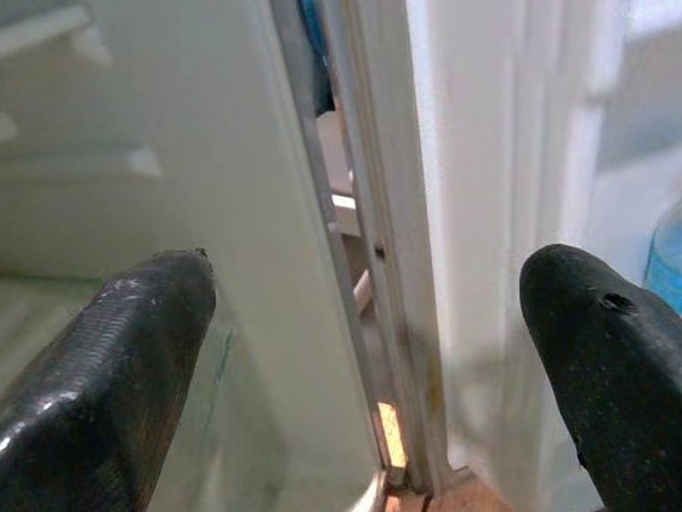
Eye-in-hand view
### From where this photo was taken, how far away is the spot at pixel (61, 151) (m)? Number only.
0.286

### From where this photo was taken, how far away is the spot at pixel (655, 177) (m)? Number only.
0.314

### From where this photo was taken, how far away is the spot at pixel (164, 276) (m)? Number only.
0.081

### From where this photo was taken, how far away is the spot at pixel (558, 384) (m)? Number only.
0.087

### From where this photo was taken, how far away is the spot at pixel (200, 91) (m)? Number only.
0.245

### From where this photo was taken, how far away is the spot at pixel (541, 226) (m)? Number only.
0.200

